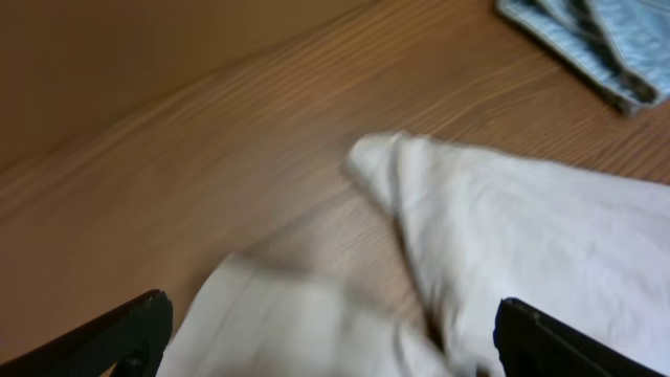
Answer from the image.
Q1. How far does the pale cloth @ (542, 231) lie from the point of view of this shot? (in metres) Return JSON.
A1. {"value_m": 0.310}

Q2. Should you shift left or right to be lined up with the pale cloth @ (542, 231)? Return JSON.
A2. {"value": "right"}

